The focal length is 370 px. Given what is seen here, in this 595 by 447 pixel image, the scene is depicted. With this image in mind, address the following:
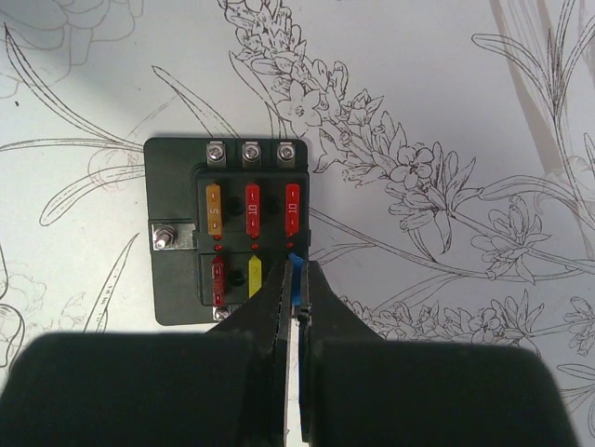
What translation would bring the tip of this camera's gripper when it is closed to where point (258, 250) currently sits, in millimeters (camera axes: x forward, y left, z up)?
(8, 12, 7)

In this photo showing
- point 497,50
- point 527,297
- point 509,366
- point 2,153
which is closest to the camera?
point 509,366

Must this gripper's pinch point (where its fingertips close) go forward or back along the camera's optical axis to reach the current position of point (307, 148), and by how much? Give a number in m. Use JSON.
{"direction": "forward", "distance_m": 0.020}

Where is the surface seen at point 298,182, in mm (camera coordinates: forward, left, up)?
(156, 1, 19)

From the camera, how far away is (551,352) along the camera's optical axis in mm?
215

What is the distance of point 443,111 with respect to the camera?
177mm

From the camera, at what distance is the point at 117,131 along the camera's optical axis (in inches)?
6.12

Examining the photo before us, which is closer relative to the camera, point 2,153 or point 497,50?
point 2,153

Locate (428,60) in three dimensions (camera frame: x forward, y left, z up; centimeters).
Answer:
(17.1, -6.0, 7.8)

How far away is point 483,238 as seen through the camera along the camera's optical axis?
0.193 metres

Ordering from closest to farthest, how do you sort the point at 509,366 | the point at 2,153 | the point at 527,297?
the point at 509,366 → the point at 2,153 → the point at 527,297

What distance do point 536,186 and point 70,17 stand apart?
232 millimetres

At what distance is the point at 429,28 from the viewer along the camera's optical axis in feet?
0.551

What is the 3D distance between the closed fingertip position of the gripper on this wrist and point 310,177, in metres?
0.048

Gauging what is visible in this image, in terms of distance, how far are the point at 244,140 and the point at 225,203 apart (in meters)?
0.030

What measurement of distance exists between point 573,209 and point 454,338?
96 millimetres

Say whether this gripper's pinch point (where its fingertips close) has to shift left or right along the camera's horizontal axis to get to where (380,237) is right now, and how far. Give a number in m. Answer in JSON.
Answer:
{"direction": "right", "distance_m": 0.046}

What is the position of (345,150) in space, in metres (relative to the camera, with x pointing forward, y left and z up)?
(0.173, -0.021, 0.035)

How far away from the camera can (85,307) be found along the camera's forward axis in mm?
167

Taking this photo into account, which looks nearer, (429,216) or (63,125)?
(63,125)

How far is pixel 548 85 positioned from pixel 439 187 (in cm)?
7.6

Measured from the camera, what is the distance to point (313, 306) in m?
0.095

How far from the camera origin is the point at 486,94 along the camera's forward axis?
17.8cm

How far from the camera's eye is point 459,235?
0.191m

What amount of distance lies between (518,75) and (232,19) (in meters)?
0.140

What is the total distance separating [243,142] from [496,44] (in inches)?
5.17

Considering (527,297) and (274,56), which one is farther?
(527,297)
